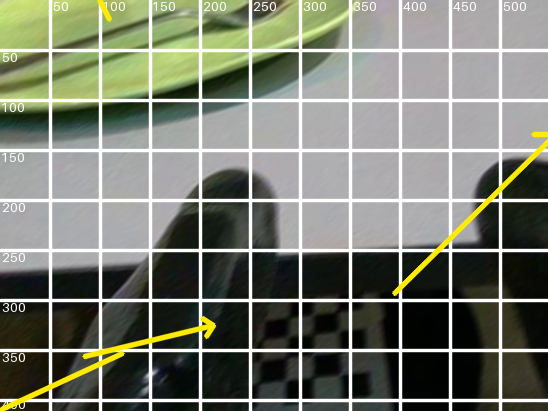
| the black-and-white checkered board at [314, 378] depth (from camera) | 25.7 inches |
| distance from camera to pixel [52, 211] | 7.4 inches |
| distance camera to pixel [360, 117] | 8.0 inches |
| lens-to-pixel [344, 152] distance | 7.4 inches |
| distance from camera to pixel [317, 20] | 10.1 inches |
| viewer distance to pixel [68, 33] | 12.4 inches |
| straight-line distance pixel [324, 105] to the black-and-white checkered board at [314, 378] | 19.4 inches |
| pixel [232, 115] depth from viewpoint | 8.7 inches |
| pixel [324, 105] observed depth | 8.5 inches |
